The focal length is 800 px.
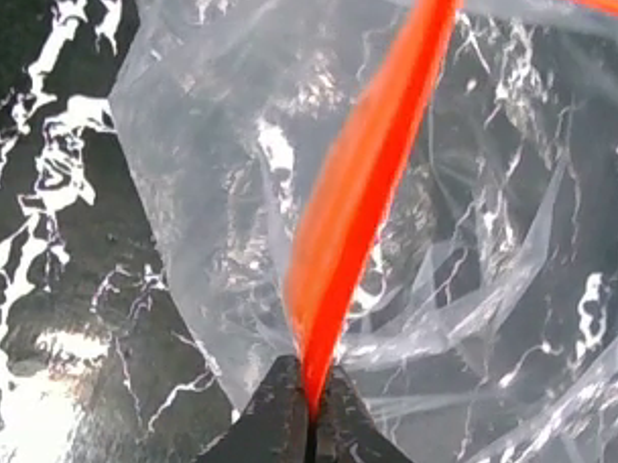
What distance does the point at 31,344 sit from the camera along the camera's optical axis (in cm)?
29.9

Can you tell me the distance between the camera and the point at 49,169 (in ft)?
1.010

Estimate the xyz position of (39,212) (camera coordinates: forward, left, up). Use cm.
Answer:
(30.5, 10.3, 0.7)

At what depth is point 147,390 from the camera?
320 millimetres

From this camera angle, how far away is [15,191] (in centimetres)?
30.1

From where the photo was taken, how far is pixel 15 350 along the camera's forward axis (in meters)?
0.296

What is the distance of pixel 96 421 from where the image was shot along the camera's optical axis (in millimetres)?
308

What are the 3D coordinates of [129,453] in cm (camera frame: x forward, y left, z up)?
(31.4, 7.2, -8.9)

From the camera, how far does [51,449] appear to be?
0.299 m

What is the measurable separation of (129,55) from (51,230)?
0.079m

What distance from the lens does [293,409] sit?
12.1 centimetres

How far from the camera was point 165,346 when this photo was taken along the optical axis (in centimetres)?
32.5

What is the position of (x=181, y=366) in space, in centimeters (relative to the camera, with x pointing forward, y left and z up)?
(32.8, 5.3, -5.6)

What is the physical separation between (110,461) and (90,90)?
14.7 centimetres
